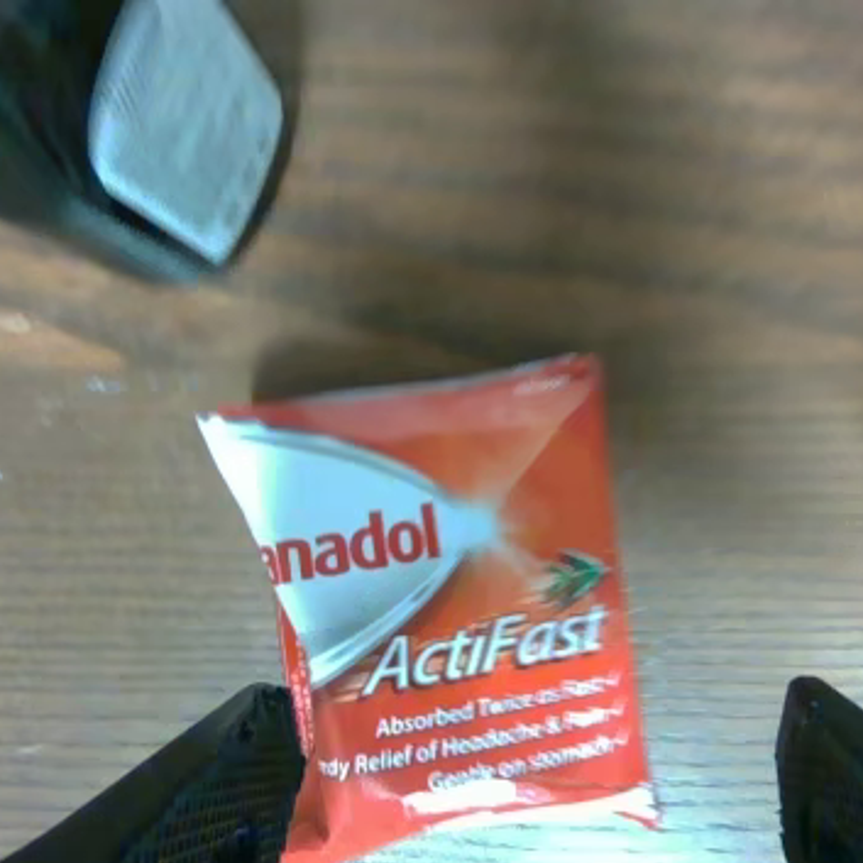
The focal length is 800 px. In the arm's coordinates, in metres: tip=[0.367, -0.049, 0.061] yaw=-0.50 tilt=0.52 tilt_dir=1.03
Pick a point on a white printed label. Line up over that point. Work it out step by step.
White printed label: at (187, 106)
Spot straight below the gripper: (506, 661)
Offset right in the picture ~ -0.050 m
Offset up in the picture ~ 0.087 m
Picture right, in the arm's axes = (cos(yaw), sin(yaw)) = (cos(-0.50), sin(-0.50)) = (0.878, -0.479)
Picture up, in the arm's axes = (-sin(yaw), cos(yaw)) = (0.479, 0.878)
Move = offset right * picture right + offset up * picture up = -0.050 * (0.878, -0.479) + 0.087 * (0.479, 0.878) = (-0.002, 0.100) m
Target = tip + move = (0.367, -0.049) + (-0.002, 0.100) = (0.365, 0.051) m
Length of the move = sqrt((-0.002)**2 + 0.100**2) = 0.100 m
Lined up to begin with (within 0.02 m)? 0.100 >= 0.02, so no
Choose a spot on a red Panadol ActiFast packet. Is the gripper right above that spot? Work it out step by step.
Red Panadol ActiFast packet: at (421, 490)
Spot straight below the gripper: (506, 661)
Offset right in the picture ~ -0.014 m
Offset up in the picture ~ 0.028 m
Picture right, in the arm's axes = (cos(yaw), sin(yaw)) = (cos(-0.50), sin(-0.50)) = (0.878, -0.479)
Picture up, in the arm's axes = (-sin(yaw), cos(yaw)) = (0.479, 0.878)
Move = offset right * picture right + offset up * picture up = -0.014 * (0.878, -0.479) + 0.028 * (0.479, 0.878) = (0.001, 0.031) m
Target = tip + move = (0.367, -0.049) + (0.001, 0.031) = (0.368, -0.018) m
Length of the move = sqrt(0.001**2 + 0.031**2) = 0.031 m
Lined up (within 0.02 m)? 0.031 >= 0.02, so no
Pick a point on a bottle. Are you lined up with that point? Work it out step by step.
Bottle: at (84, 108)
Spot straight below the gripper: (506, 661)
Offset right in the picture ~ -0.056 m
Offset up in the picture ~ 0.077 m
Picture right, in the arm's axes = (cos(yaw), sin(yaw)) = (cos(-0.50), sin(-0.50)) = (0.878, -0.479)
Picture up, in the arm's axes = (-sin(yaw), cos(yaw)) = (0.479, 0.878)
Move = offset right * picture right + offset up * picture up = -0.056 * (0.878, -0.479) + 0.077 * (0.479, 0.878) = (-0.012, 0.094) m
Target = tip + move = (0.367, -0.049) + (-0.012, 0.094) = (0.355, 0.045) m
Length of the move = sqrt((-0.012)**2 + 0.094**2) = 0.095 m
Lined up (within 0.02 m)? 0.095 >= 0.02, so no
